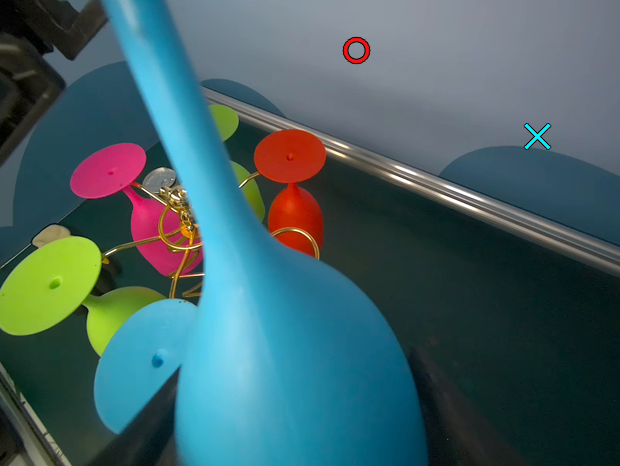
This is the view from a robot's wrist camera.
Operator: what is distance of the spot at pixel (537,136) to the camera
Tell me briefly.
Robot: Maybe 43 centimetres.
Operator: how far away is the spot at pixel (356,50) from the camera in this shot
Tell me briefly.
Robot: That's 47 centimetres.
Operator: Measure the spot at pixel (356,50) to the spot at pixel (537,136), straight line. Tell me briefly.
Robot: Around 33 centimetres, point to point.
